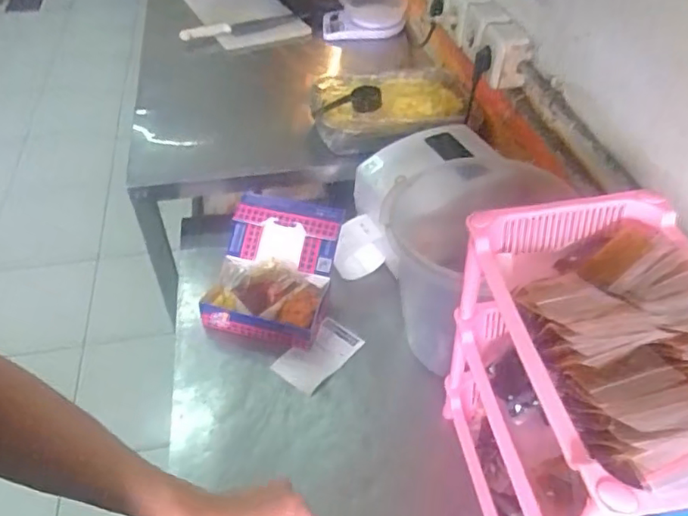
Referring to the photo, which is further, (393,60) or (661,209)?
(393,60)

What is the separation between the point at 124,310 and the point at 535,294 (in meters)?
1.967

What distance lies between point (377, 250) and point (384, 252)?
13mm

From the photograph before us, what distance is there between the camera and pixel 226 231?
41.90 inches

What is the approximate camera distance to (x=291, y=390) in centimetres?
84.2

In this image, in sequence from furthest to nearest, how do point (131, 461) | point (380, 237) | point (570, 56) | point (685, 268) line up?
point (380, 237) → point (570, 56) → point (685, 268) → point (131, 461)

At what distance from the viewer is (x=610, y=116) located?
0.764 m

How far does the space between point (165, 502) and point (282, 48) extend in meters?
1.163

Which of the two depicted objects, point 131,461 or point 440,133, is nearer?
point 131,461

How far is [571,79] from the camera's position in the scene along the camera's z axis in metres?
0.848

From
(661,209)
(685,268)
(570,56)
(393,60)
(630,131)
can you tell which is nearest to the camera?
(685,268)

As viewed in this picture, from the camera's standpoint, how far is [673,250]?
20.93 inches

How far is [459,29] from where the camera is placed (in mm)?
1047

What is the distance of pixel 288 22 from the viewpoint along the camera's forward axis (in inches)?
63.85

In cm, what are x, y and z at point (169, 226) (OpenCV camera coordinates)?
(-33.0, -5.8, 110.8)

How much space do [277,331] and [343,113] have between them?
46.9cm

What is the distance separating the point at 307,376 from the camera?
0.857 m

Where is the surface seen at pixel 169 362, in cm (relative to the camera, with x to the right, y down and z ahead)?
(-59.4, 35.7, 196.3)

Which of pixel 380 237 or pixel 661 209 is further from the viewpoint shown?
pixel 380 237

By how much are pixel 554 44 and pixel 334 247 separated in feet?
1.483

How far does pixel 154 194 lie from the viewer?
1102 millimetres

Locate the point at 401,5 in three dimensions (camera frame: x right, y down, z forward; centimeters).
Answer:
(15.7, -68.6, 161.5)

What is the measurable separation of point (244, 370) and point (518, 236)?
46.6cm
